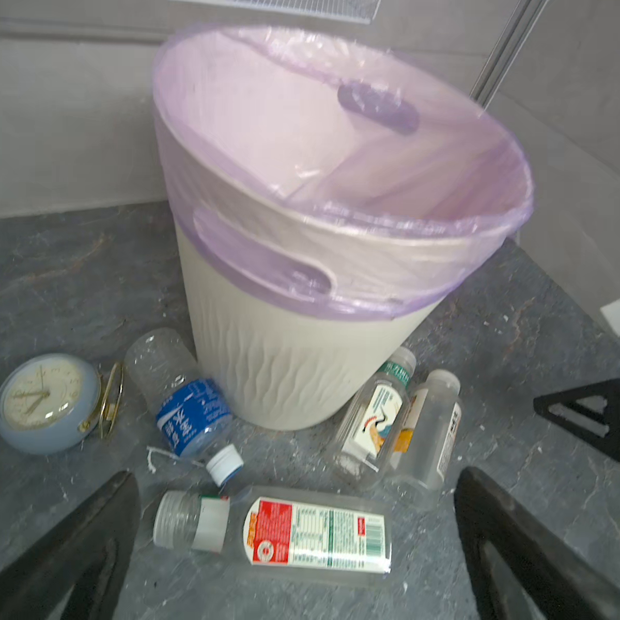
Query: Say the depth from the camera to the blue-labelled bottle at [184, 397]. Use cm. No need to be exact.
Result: 34 centimeters
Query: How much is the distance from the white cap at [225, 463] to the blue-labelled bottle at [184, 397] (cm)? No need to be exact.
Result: 7 centimeters
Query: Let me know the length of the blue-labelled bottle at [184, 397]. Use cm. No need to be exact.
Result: 16 centimeters
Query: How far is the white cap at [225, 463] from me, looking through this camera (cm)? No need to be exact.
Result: 33 centimeters
